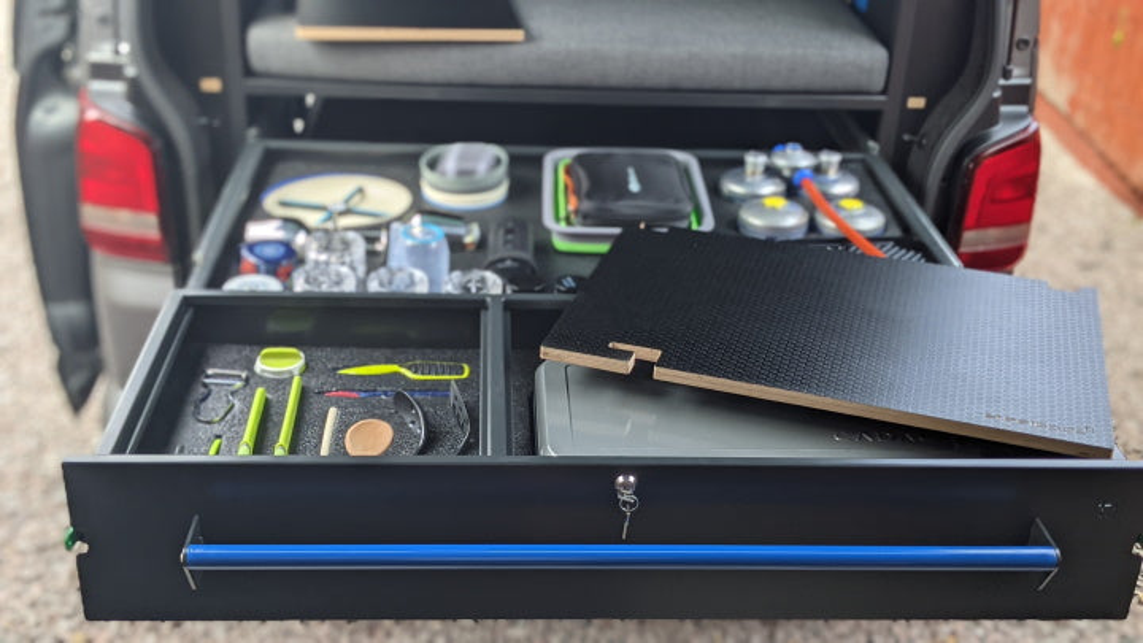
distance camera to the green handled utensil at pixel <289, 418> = 2.32m
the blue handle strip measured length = 1.02m
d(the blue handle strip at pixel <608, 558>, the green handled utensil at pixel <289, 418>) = 0.49m
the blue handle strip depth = 2.10m
